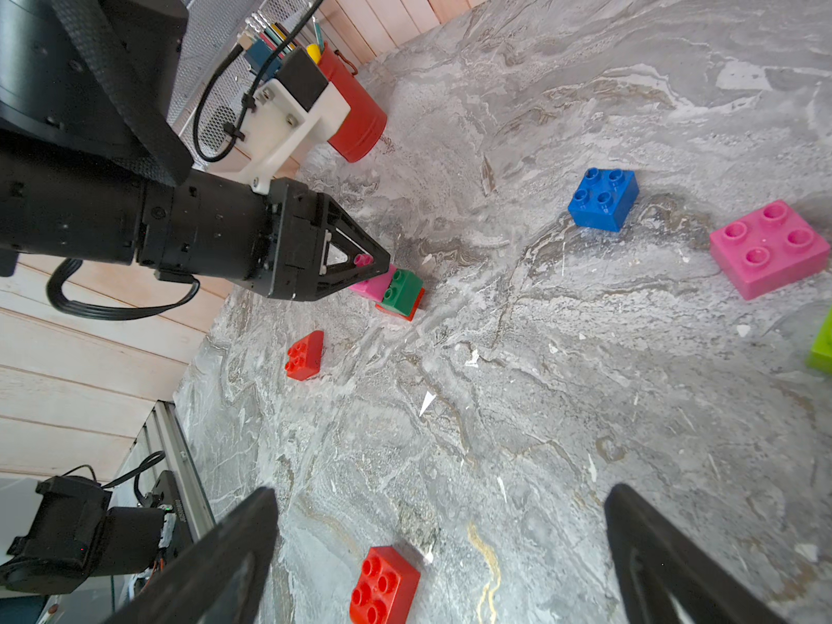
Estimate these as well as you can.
robot gripper, reach the smaller-looking pink brick at x=767, y=250: which vertical image direction?
up
Against the blue lego brick at x=607, y=191, is the smaller-looking pink brick at x=767, y=250 positioned right or left in this shot?
right
